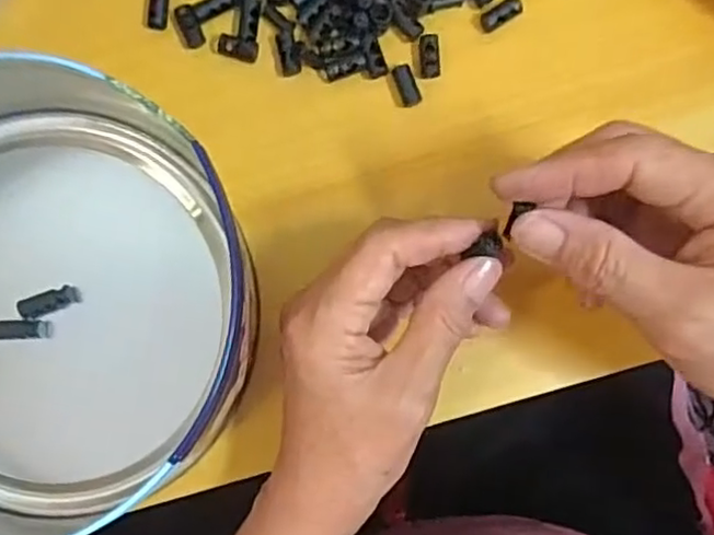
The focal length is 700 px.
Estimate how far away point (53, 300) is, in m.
0.324
